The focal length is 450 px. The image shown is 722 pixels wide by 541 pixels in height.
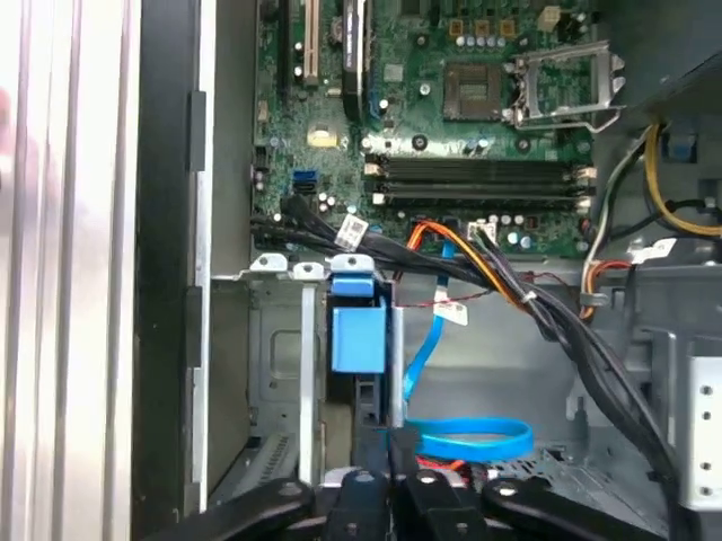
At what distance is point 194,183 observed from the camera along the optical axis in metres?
0.172

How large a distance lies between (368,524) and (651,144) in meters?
0.321

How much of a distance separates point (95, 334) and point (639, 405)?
36.6 cm

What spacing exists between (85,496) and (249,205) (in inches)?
10.23

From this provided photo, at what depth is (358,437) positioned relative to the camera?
165mm

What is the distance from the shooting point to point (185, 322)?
0.557 feet

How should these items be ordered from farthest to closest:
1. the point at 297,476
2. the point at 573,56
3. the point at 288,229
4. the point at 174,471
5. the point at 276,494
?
the point at 573,56 > the point at 288,229 > the point at 297,476 > the point at 174,471 > the point at 276,494

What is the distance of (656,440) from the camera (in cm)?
21.0

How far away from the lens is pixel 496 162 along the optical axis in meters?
0.316

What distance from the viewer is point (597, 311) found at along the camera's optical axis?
0.953 ft

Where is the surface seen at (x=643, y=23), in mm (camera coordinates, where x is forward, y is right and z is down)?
(275, 177, -157)

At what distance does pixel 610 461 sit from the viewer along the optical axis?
29.5 centimetres

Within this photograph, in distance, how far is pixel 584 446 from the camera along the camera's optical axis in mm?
332

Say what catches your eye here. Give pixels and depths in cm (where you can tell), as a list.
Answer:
- disk (358,337): 18.2 cm
- cage walls (278,372): 33.6 cm
- blue data cable (463,434)

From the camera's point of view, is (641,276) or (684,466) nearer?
(684,466)

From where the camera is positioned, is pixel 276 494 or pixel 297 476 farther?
pixel 297 476

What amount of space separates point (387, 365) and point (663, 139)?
0.954ft

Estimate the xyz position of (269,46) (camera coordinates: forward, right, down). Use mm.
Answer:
(325, -65, -168)
